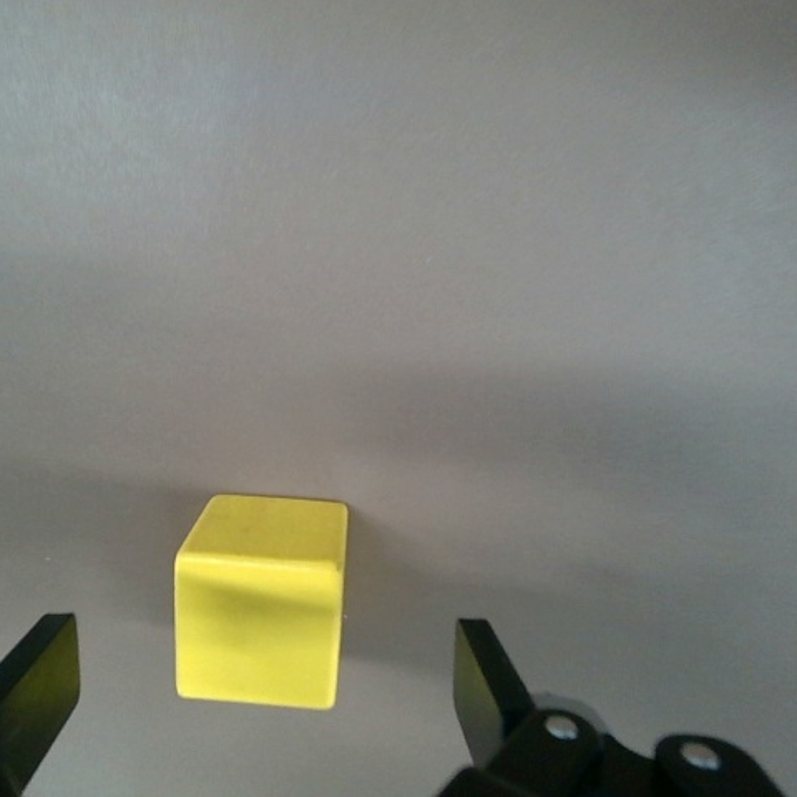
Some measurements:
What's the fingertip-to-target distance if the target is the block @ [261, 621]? Estimated at 1.0in.
